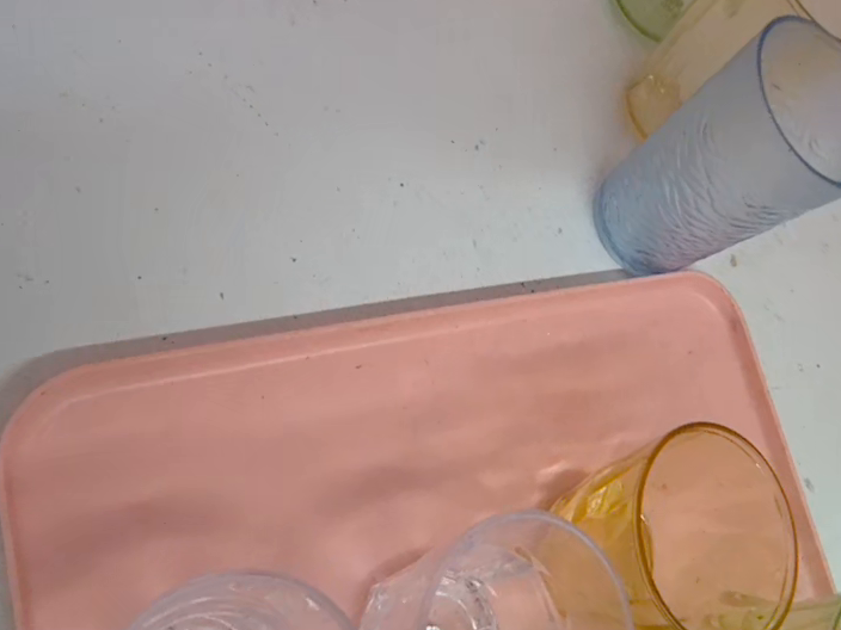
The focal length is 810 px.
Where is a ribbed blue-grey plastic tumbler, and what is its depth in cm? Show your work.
Pixel: (771, 142)
Endpoints: (701, 87), (767, 229)
Size in the image = √((767 − 701)² + (229 − 87)²) = 157 px
Physical size ≈ 7.0 cm
Depth = focal length × physical size / size in the image = 810 × 7.0 / 157 = 36.1 cm
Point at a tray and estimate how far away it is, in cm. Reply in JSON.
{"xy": [309, 455], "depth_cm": 33.5}
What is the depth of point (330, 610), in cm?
23.4
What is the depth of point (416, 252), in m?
0.397
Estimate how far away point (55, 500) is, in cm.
28.5
